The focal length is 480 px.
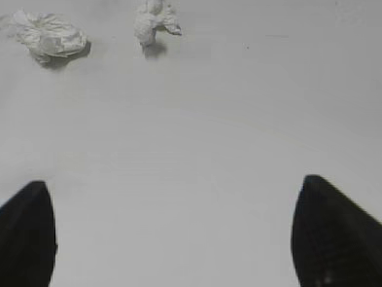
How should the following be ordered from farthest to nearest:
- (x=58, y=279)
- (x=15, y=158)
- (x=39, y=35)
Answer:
(x=39, y=35) > (x=15, y=158) > (x=58, y=279)

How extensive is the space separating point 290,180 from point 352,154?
0.06 metres

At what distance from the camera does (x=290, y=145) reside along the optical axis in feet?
1.30

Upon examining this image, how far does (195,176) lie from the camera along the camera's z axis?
37.3 cm

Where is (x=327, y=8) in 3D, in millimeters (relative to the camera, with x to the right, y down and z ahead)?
(143, -143, 501)

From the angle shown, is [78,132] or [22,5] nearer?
[78,132]

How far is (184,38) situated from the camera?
465mm

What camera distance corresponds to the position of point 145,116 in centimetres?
40.5

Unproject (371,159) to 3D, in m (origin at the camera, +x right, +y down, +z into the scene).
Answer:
(0.146, 0.012, 0.391)

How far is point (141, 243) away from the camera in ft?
1.11

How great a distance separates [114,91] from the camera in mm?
419

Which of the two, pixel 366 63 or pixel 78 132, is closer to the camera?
pixel 78 132

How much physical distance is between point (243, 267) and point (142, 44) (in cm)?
22.6

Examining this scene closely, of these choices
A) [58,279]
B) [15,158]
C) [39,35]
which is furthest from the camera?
[39,35]

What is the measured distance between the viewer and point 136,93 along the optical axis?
420mm

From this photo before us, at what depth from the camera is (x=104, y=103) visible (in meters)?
0.41

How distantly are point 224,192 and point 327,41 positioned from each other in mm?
205

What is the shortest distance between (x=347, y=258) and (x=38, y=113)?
1.150 ft

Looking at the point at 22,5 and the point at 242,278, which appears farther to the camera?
the point at 22,5

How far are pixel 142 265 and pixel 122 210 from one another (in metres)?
0.04

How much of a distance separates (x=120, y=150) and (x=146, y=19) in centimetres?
13.1

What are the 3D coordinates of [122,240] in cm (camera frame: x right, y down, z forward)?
(-4.8, 6.8, 33.9)

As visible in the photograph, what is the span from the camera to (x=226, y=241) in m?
0.34
